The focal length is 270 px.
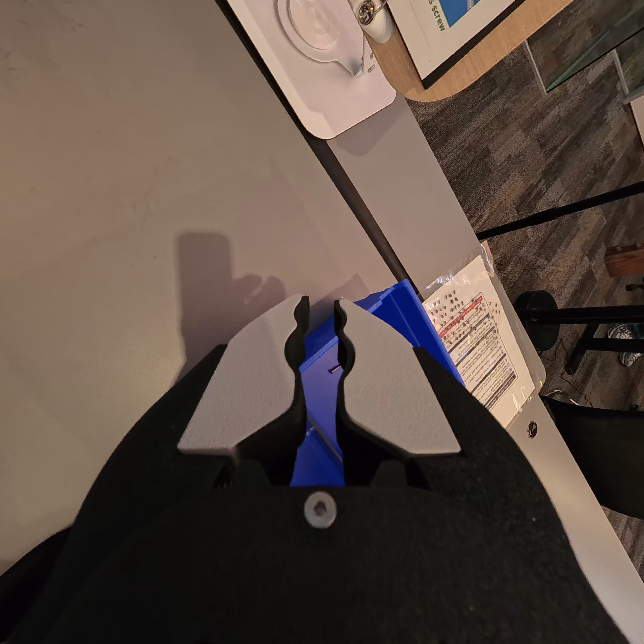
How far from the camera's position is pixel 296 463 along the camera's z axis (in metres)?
0.30

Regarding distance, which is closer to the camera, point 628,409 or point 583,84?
point 583,84

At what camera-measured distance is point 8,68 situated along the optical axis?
211mm

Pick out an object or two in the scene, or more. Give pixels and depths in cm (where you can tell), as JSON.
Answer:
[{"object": "small thin pin", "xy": [335, 369]}, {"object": "printed card", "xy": [449, 38], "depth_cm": 18.0}, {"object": "white tray", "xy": [334, 101], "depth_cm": 32.7}, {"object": "laminated printed sheet", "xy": [477, 352], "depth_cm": 44.0}, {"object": "pale table", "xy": [104, 174], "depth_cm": 23.6}]

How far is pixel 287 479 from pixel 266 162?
349mm

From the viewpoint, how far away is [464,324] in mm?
426

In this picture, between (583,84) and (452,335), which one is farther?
(583,84)

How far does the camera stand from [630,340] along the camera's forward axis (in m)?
1.74

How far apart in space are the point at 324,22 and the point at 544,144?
7.544 ft

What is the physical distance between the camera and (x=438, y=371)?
0.09m

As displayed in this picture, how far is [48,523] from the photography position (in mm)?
220

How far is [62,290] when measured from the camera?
22.4 centimetres

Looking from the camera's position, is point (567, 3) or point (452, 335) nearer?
point (567, 3)

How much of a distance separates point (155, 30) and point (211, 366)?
353 millimetres

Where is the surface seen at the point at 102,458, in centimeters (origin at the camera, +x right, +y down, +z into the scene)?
(-19.1, 11.9, 23.5)

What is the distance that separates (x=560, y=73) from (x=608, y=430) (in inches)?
102.03

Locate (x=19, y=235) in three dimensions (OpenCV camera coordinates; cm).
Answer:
(-23.8, -6.8, 21.3)

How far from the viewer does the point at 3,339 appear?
0.686ft
